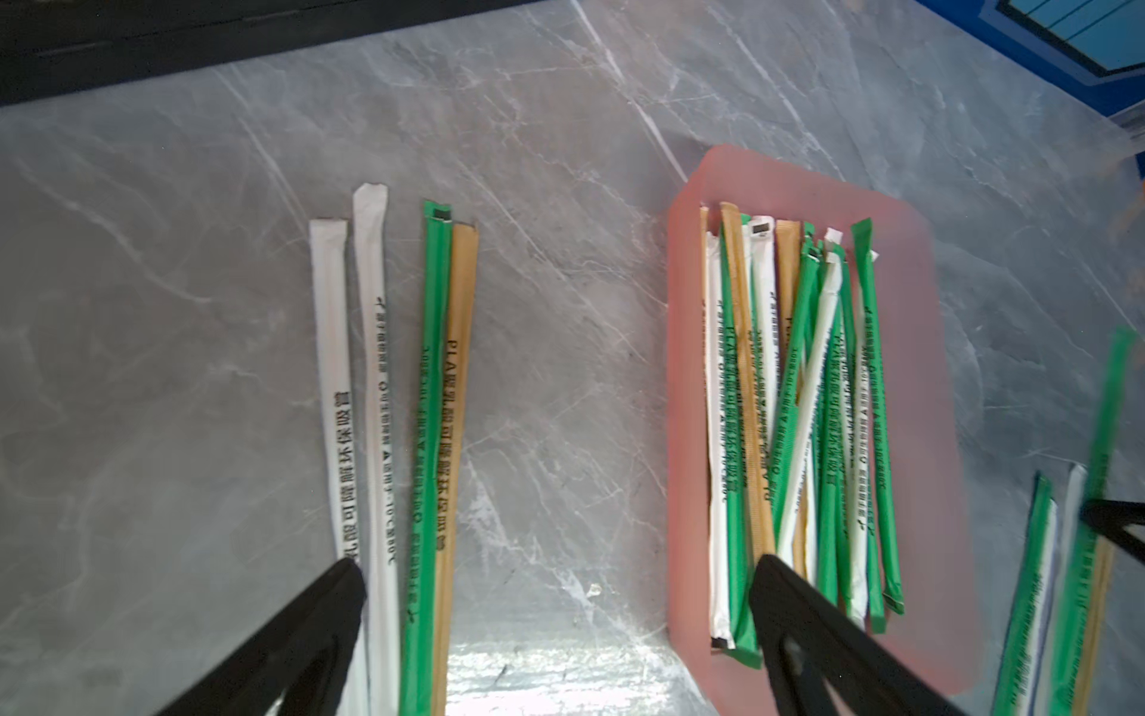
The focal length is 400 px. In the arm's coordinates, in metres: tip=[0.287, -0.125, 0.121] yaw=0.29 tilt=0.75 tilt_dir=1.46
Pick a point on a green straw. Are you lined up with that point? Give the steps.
Green straw: pixel (439, 222)
Going straight down, the gripper lands at: (488, 511)
Offset right in the picture ≈ -0.031 m
Offset up in the picture ≈ 0.134 m
Picture right, in the arm's axes = (cos(yaw), sin(yaw)) = (cos(0.29), sin(0.29)) = (0.958, 0.286)
Picture up, in the arm's axes = (-sin(yaw), cos(yaw)) = (-0.286, 0.958)
Move = offset right · picture right + offset up · picture up = -0.031 · (0.958, 0.286) + 0.134 · (-0.286, 0.958) = (-0.068, 0.120) m
Target = tip + move = (0.287, -0.125) + (-0.068, 0.120) = (0.219, -0.005) m
Distance to move = √((-0.068)² + 0.120²) = 0.138 m
Lined up (within 0.02 m)? 0.138 ≥ 0.02, so no
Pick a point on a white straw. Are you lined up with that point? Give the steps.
White straw: pixel (383, 627)
Going straight down, the gripper lands at: (488, 511)
Offset right in the picture ≈ -0.044 m
Offset up in the picture ≈ -0.041 m
Picture right, in the arm's axes = (cos(yaw), sin(yaw)) = (cos(0.29), sin(0.29)) = (0.958, 0.286)
Picture up, in the arm's axes = (-sin(yaw), cos(yaw)) = (-0.286, 0.958)
Move = offset right · picture right + offset up · picture up = -0.044 · (0.958, 0.286) + (-0.041) · (-0.286, 0.958) = (-0.030, -0.052) m
Target = tip + move = (0.287, -0.125) + (-0.030, -0.052) = (0.257, -0.177) m
Distance to move = √((-0.030)² + (-0.052)²) = 0.060 m
Lined up (within 0.02 m)? 0.060 ≥ 0.02, so no
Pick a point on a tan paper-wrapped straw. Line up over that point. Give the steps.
Tan paper-wrapped straw: pixel (463, 264)
Going straight down, the gripper lands at: (488, 511)
Offset right in the picture ≈ -0.018 m
Offset up in the picture ≈ 0.114 m
Picture right, in the arm's axes = (cos(yaw), sin(yaw)) = (cos(0.29), sin(0.29)) = (0.958, 0.286)
Picture up, in the arm's axes = (-sin(yaw), cos(yaw)) = (-0.286, 0.958)
Move = offset right · picture right + offset up · picture up = -0.018 · (0.958, 0.286) + 0.114 · (-0.286, 0.958) = (-0.050, 0.104) m
Target = tip + move = (0.287, -0.125) + (-0.050, 0.104) = (0.237, -0.021) m
Distance to move = √((-0.050)² + 0.104²) = 0.115 m
Lined up before the move (within 0.02 m)? 0.115 ≥ 0.02, so no
